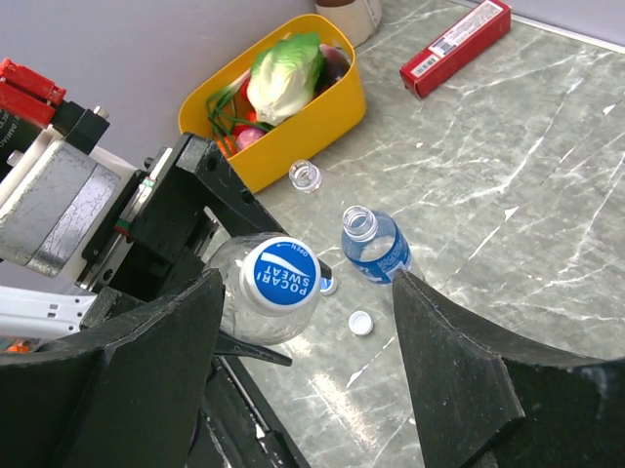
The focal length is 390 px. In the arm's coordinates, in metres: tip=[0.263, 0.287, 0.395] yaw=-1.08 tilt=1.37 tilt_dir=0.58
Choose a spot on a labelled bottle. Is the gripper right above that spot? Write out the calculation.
Labelled bottle: at (270, 270)
Where the gripper would land: (305, 279)
Gap right in the picture ≈ -0.011 m
Gap up in the picture ≈ 0.003 m
Picture right, in the arm's axes = (cos(yaw), sin(yaw)) = (cos(-1.08), sin(-1.08)) = (0.471, -0.882)
Picture up, in the arm's axes = (-sin(yaw), cos(yaw)) = (0.882, 0.471)
Move = gap right × picture right + gap up × picture up = -0.011 × (0.471, -0.882) + 0.003 × (0.882, 0.471) = (-0.003, 0.011) m
Goal = tip + move = (0.263, 0.287) + (-0.003, 0.011) = (0.260, 0.298) m
Distance to move = √((-0.003)² + 0.011²) = 0.011 m
Lined up (within 0.02 m)? 0.011 < 0.02, so yes
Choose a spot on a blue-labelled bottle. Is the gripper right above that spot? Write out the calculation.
Blue-labelled bottle: at (376, 248)
Where the gripper would land: (305, 279)
Gap right in the picture ≈ -0.024 m (measured in the arm's xy plane; from this camera angle, the point appears right of the landing spot)
Gap up in the picture ≈ 0.109 m
Picture right, in the arm's axes = (cos(yaw), sin(yaw)) = (cos(-1.08), sin(-1.08)) = (0.471, -0.882)
Picture up, in the arm's axes = (-sin(yaw), cos(yaw)) = (0.882, 0.471)
Move = gap right × picture right + gap up × picture up = -0.024 × (0.471, -0.882) + 0.109 × (0.882, 0.471) = (0.085, 0.073) m
Goal = tip + move = (0.263, 0.287) + (0.085, 0.073) = (0.348, 0.360) m
Distance to move = √(0.085² + 0.073²) = 0.112 m
Lined up (within 0.02 m)? 0.112 ≥ 0.02, so no
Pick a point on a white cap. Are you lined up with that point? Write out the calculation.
White cap: at (361, 322)
Where the gripper would land: (305, 279)
Gap right in the picture ≈ -0.092 m (measured in the arm's xy plane; from this camera angle, the point appears right of the landing spot)
Gap up in the picture ≈ 0.081 m (measured in the arm's xy plane; from this camera angle, the point appears below the landing spot)
Picture right, in the arm's axes = (cos(yaw), sin(yaw)) = (cos(-1.08), sin(-1.08)) = (0.471, -0.882)
Picture up, in the arm's axes = (-sin(yaw), cos(yaw)) = (0.882, 0.471)
Move = gap right × picture right + gap up × picture up = -0.092 × (0.471, -0.882) + 0.081 × (0.882, 0.471) = (0.028, 0.119) m
Goal = tip + move = (0.263, 0.287) + (0.028, 0.119) = (0.291, 0.406) m
Distance to move = √(0.028² + 0.119²) = 0.122 m
Lined up (within 0.02 m)? 0.122 ≥ 0.02, so no
